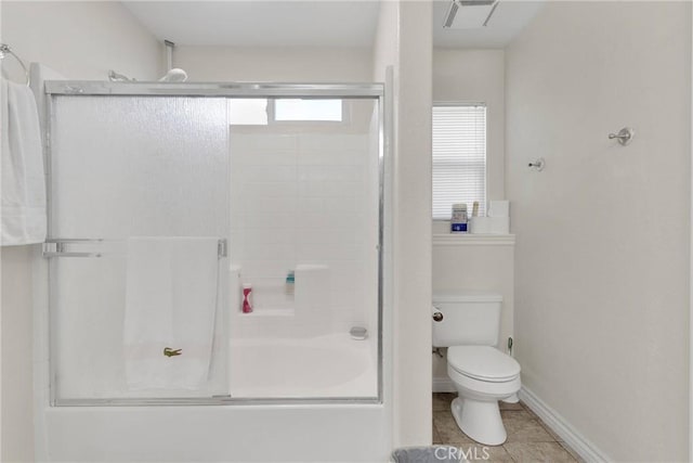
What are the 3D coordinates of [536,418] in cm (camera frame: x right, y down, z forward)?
(114, 112, 202)

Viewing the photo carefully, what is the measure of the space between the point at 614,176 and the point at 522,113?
2.92ft

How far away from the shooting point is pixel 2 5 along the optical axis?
4.28 feet

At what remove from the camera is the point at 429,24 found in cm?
137

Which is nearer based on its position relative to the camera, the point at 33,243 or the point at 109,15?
the point at 33,243

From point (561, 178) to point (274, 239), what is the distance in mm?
1823

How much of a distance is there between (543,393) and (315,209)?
5.98 feet

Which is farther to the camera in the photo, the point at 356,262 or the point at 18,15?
the point at 356,262

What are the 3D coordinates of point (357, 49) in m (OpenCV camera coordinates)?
(0.08, -1.33, 2.45)

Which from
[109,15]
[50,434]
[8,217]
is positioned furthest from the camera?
[109,15]

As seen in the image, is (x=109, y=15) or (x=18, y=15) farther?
(x=109, y=15)

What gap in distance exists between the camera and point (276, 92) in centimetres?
148

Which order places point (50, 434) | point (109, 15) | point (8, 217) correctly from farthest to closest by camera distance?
point (109, 15) > point (50, 434) > point (8, 217)

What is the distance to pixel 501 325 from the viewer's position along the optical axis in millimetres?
2344

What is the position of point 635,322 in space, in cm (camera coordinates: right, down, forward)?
(121, 38, 141)

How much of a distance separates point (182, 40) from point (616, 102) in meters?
2.65

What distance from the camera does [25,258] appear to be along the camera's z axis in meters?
1.46

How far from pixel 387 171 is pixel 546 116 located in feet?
3.89

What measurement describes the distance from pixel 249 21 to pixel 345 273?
173cm

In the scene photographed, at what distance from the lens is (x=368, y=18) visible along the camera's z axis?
6.92ft

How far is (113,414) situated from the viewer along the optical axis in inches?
59.2

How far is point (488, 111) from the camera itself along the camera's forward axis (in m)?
2.42

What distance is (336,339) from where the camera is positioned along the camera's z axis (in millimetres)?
2240
